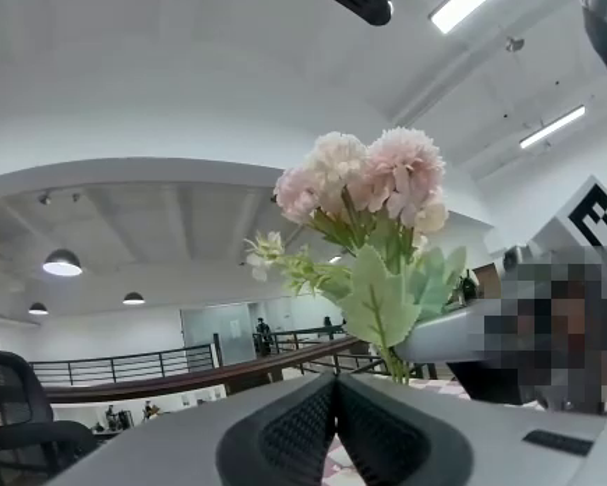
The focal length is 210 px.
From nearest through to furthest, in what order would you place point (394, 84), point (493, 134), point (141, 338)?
1. point (394, 84)
2. point (493, 134)
3. point (141, 338)

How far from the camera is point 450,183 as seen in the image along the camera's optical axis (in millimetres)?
2720

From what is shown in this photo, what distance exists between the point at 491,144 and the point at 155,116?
14.548ft

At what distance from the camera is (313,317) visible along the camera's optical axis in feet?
16.576

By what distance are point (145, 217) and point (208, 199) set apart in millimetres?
1179

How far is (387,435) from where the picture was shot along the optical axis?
0.057m

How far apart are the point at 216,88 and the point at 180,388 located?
194.6 centimetres

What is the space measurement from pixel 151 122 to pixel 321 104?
1.476 m

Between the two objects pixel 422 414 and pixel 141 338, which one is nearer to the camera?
pixel 422 414

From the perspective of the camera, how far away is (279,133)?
1.527 m

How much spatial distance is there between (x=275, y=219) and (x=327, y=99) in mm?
2639

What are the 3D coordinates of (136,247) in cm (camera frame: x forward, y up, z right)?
(388.8, -0.6, -351.0)

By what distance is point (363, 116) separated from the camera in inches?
85.31

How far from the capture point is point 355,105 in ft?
7.104

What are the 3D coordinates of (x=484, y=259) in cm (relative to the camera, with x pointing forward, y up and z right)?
(335.6, -21.8, 362.3)

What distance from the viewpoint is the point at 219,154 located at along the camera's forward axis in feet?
4.095

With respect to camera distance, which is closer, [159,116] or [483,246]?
[159,116]

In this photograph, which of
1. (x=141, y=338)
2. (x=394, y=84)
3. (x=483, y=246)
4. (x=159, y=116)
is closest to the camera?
(x=159, y=116)

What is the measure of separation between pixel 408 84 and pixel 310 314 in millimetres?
4864

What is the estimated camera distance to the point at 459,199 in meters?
2.710

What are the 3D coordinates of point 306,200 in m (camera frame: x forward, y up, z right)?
(0.159, 0.032, 0.002)

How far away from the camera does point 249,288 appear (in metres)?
5.223

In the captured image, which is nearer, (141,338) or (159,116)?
(159,116)
